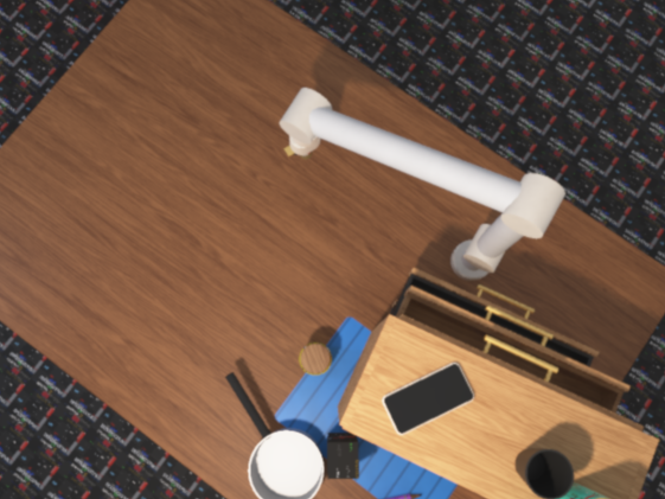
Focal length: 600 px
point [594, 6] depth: 8ft
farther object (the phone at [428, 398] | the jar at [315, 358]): the jar
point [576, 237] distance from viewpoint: 5ft
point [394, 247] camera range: 5ft
